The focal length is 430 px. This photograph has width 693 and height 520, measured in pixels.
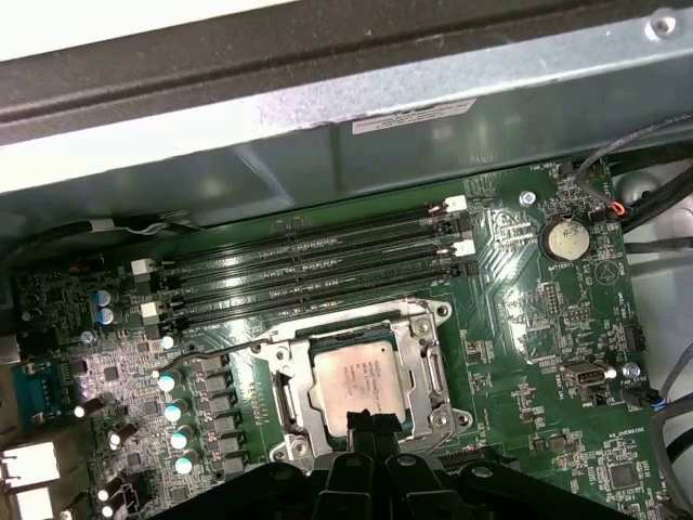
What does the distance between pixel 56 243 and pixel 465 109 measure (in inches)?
6.72

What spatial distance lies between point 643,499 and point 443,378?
12.1cm

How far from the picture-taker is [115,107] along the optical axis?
63 millimetres

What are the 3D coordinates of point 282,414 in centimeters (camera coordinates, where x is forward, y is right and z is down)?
(20.7, -3.1, 7.2)

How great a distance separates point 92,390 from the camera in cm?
21.4

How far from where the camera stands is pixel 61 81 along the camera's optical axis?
6.2 cm

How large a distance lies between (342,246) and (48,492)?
171 millimetres

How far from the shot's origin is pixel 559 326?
0.697 feet

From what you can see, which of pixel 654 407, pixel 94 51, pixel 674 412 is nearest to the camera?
pixel 94 51

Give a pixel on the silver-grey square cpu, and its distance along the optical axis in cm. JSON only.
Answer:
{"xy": [356, 375], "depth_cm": 20.5}

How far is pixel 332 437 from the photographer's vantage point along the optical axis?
0.207m

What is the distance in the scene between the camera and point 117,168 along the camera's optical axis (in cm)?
6.5

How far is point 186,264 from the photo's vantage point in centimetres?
21.1

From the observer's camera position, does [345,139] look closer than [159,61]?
No

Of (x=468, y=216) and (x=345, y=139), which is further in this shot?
(x=468, y=216)

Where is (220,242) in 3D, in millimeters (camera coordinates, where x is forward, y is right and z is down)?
(211, -62, -12)

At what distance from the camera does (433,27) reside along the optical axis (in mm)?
62
